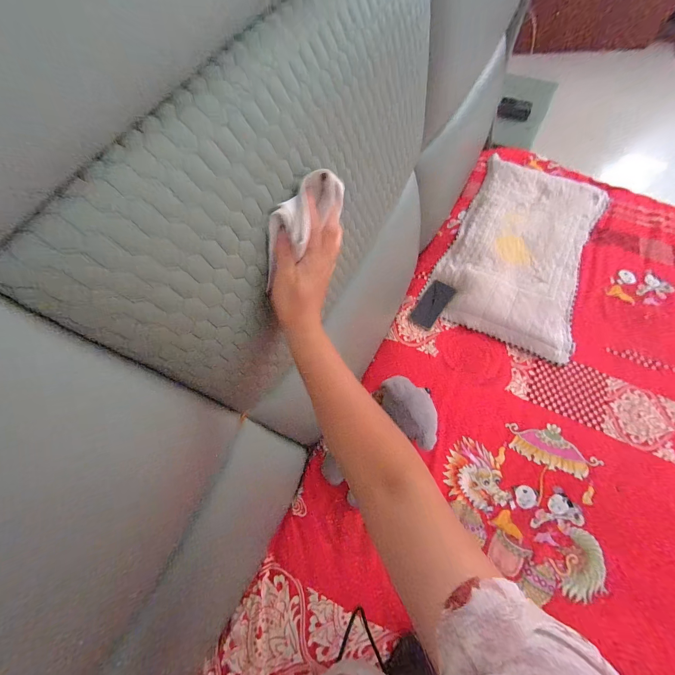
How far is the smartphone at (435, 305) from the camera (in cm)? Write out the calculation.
Edge pixels: (447, 284), (416, 326)
True size across the line of sight: about 15.3 cm
Size in the image = sqrt((447 - 416)^2 + (326 - 284)^2) = 52 px
Focal length: about 310 px
Depth = focal length * true size / size in the image = 310 * 15.3 / 52 = 91.2 cm
